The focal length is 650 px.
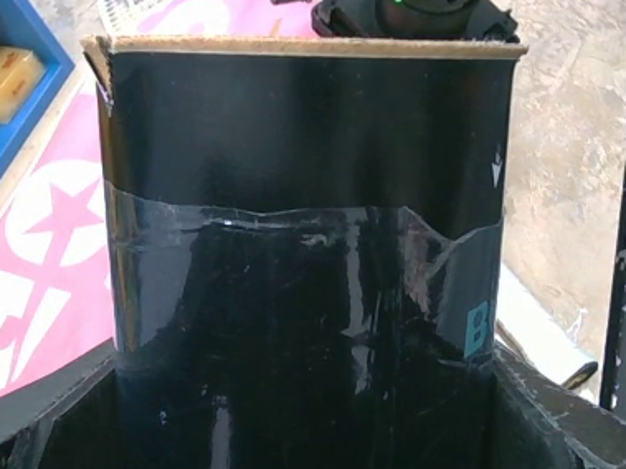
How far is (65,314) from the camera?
444mm

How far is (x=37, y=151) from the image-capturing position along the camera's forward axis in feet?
1.891

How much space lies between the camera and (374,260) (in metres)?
0.083

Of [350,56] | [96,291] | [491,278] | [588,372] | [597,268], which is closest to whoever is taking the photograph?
[350,56]

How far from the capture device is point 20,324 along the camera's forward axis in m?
0.452

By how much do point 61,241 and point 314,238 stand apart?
444 millimetres

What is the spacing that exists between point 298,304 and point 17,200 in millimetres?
493

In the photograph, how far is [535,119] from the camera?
464 mm

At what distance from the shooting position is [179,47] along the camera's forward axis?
0.254 feet

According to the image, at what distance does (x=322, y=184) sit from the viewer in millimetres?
79

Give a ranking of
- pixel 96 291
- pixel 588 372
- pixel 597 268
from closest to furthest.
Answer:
pixel 588 372, pixel 597 268, pixel 96 291

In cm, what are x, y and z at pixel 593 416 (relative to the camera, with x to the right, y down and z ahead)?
(4.1, 2.7, 9.1)

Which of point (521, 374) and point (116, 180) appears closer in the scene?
point (116, 180)

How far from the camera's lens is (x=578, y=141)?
1.460ft

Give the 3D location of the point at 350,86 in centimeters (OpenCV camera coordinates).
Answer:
(0.5, -1.8, 7.6)

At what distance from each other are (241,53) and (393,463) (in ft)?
0.195

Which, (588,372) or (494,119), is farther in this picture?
(588,372)

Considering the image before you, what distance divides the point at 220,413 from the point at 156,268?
2.2 cm

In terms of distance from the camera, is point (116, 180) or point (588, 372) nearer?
point (116, 180)

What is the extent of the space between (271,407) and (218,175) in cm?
3.2

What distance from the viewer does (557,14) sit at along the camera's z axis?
1.689 feet

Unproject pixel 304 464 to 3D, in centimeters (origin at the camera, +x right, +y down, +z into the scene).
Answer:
(-0.1, 3.2, 8.8)

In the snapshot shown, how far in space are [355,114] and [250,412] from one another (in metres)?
0.042
